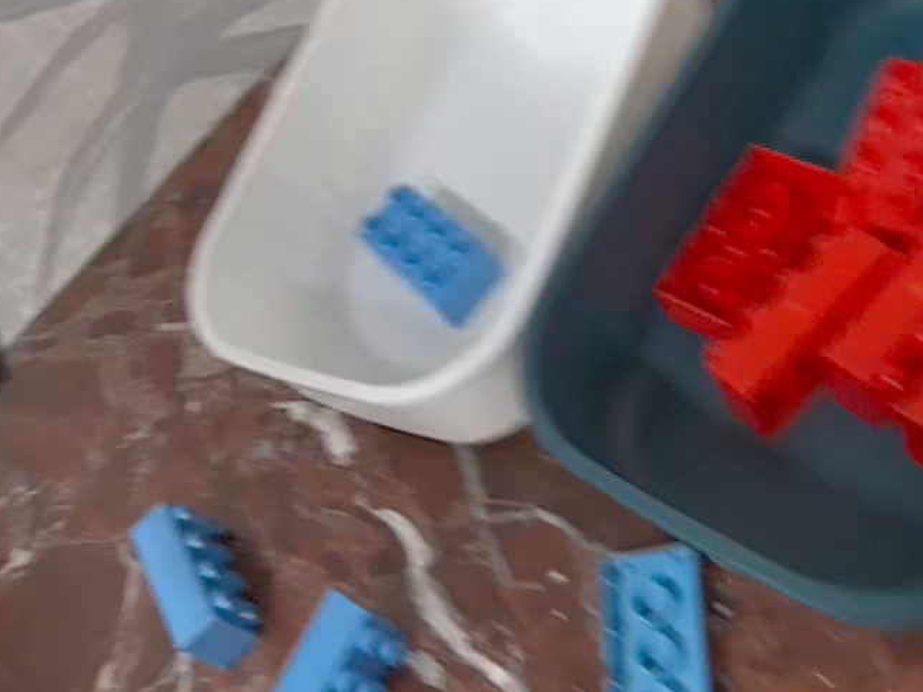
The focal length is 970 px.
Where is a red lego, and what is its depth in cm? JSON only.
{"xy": [763, 368], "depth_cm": 30.7}
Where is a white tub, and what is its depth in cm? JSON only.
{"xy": [507, 23], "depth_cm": 46.9}
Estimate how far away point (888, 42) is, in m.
0.368
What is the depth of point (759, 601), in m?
0.314
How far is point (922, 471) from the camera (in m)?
0.303
